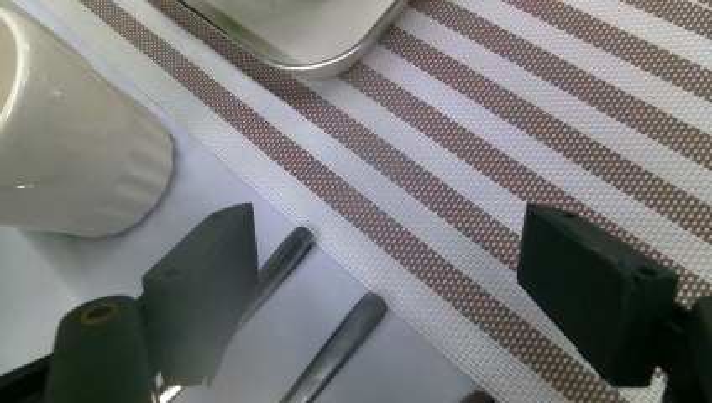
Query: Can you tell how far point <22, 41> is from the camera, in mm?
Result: 100mm.
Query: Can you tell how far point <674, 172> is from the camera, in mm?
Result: 125mm.
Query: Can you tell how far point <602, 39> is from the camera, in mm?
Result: 141mm.
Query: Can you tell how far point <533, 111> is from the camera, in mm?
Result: 139mm.
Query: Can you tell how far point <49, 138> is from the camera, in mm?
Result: 105mm.
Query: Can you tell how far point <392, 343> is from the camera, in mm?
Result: 127mm.
